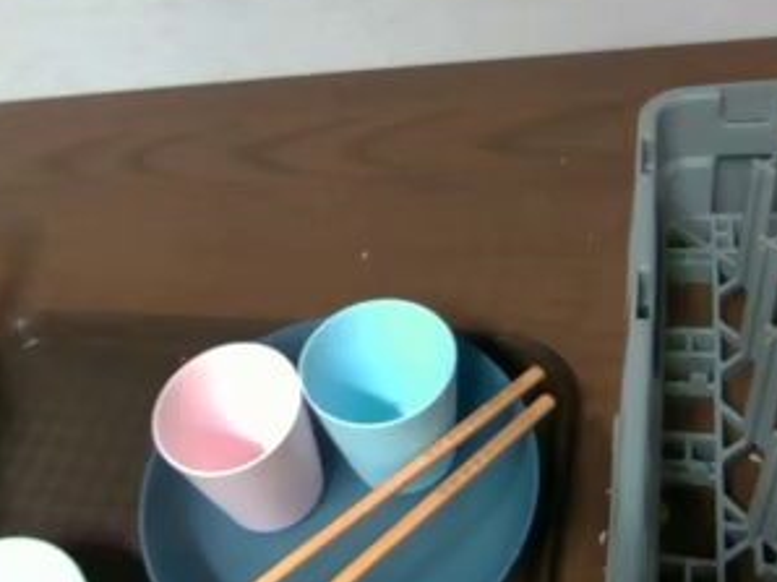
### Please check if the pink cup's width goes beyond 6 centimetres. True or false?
True.

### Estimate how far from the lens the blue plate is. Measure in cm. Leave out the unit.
41.4

